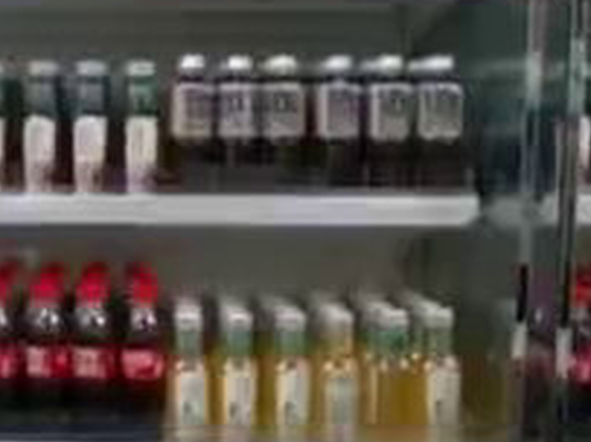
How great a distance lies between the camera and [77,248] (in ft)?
5.38

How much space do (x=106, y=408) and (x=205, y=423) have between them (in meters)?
0.15

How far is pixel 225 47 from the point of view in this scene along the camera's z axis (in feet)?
5.62

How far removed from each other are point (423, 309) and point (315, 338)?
16.5 centimetres

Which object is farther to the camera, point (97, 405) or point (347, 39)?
point (347, 39)

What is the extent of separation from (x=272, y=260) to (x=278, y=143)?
0.33 m

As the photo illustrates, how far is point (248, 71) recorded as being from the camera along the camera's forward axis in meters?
1.46

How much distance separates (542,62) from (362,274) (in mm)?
527

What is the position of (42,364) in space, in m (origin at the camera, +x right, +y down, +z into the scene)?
(-0.364, 0.206, 1.338)

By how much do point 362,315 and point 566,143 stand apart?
364mm

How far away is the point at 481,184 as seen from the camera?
1.46 metres

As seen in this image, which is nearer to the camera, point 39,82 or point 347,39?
point 39,82

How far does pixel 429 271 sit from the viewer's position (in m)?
1.65

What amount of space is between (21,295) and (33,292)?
0.02 meters

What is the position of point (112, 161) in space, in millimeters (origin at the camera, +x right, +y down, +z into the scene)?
(-271, -88, 1408)

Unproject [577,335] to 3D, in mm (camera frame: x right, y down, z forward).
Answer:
(392, 169, 1476)

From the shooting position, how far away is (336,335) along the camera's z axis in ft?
4.69

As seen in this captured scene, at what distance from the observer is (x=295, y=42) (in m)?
1.72

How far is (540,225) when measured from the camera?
4.454ft

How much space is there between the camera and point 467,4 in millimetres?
1543
